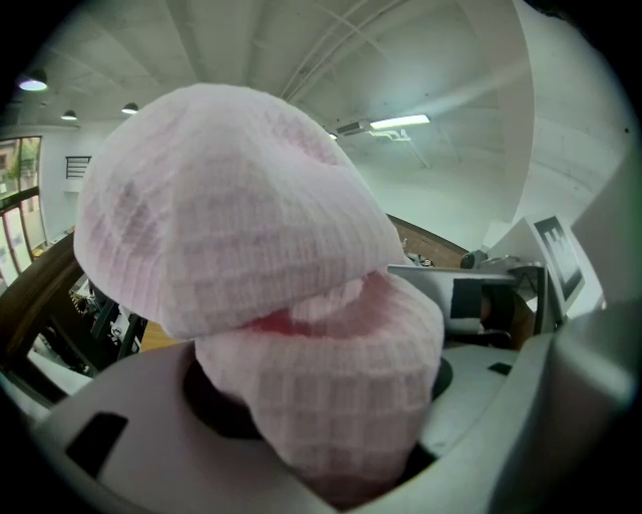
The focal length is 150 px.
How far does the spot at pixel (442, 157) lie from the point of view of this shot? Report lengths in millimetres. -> Approx. 2211 millimetres
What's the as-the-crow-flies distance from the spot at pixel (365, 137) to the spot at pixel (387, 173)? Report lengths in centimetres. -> Approx. 110.4 centimetres
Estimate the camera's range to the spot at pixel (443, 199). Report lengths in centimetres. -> Approx. 234.2 centimetres
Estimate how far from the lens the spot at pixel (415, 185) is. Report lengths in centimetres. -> Approx. 277.9 centimetres
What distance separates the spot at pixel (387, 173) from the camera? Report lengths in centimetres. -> Approx. 330.5 centimetres
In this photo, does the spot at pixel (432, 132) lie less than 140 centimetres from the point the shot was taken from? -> No
